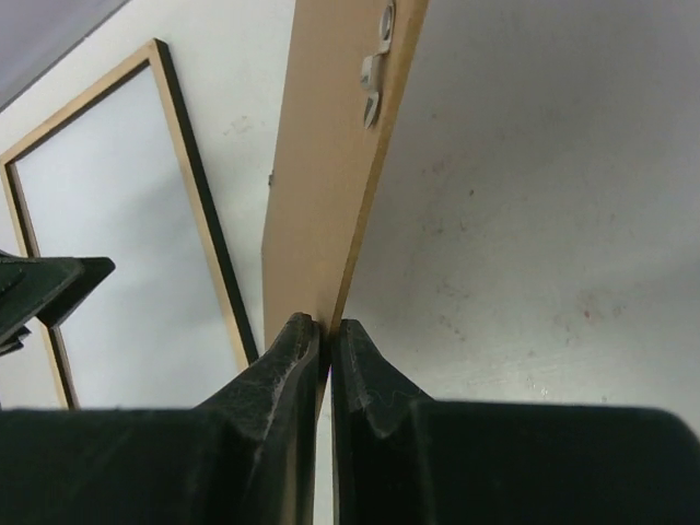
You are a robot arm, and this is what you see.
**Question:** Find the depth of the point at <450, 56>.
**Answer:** 40.3 centimetres.

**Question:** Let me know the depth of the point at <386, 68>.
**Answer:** 10.1 centimetres.

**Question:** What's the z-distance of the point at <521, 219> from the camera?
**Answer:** 38.9 centimetres.

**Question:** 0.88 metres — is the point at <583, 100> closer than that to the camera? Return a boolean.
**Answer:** True

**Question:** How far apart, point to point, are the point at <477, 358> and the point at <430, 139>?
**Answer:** 19.3 centimetres.

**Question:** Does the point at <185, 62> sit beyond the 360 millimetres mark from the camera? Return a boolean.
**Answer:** True

